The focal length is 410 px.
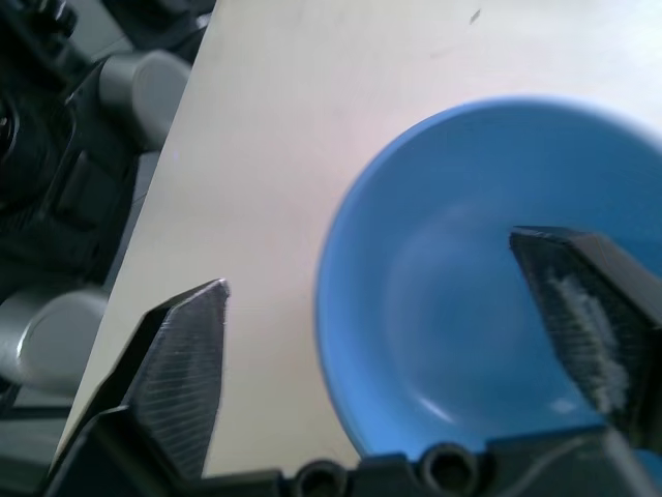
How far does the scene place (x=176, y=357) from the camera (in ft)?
0.25

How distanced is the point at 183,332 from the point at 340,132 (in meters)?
0.15

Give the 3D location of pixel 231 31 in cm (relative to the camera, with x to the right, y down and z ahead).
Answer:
(-5.4, -12.4, 23.0)

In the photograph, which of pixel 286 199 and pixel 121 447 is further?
pixel 286 199

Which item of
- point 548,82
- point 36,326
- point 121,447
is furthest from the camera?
point 36,326

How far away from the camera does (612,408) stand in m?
0.07

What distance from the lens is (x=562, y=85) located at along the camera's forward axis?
0.20 metres

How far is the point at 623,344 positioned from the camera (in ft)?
0.22

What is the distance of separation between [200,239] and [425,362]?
0.408ft

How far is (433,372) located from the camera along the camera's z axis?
151 mm

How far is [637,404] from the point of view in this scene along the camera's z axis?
6.4 centimetres

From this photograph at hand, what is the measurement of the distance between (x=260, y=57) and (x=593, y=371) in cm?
21.6

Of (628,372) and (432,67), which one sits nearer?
(628,372)

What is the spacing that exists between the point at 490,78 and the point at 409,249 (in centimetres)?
11.3

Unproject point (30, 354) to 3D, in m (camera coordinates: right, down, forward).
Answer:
(-0.219, 0.079, 0.298)

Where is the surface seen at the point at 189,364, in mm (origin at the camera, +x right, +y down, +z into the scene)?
(-26, 23, 78)

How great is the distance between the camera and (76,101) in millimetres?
337

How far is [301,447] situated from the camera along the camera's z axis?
0.478 ft

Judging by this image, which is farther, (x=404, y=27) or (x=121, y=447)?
(x=404, y=27)

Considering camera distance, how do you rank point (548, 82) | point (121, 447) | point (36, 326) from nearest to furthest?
1. point (121, 447)
2. point (548, 82)
3. point (36, 326)

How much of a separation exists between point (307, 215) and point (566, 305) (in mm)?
130

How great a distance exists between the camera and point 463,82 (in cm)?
20.9

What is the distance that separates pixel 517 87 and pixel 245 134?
14.0 centimetres
